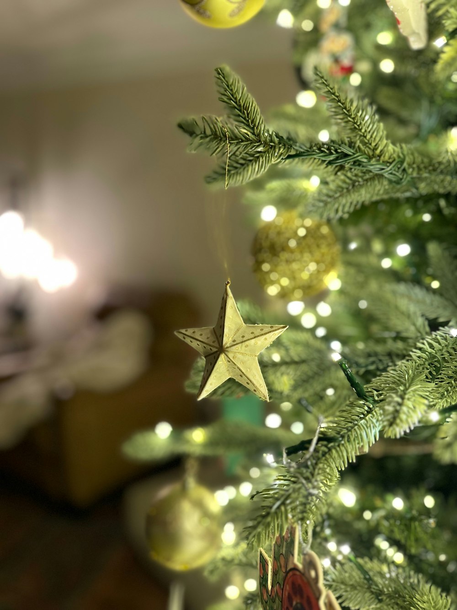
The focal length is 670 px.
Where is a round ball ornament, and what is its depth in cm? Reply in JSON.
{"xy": [295, 256], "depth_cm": 57.2}
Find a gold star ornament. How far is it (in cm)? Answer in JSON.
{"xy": [231, 348], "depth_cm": 40.6}
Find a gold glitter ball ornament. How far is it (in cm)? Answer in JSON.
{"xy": [184, 526], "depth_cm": 56.2}
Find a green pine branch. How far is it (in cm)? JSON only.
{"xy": [358, 122], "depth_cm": 37.0}
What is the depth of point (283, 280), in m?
0.583
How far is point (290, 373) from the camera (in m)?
0.483
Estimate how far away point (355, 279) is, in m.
0.655
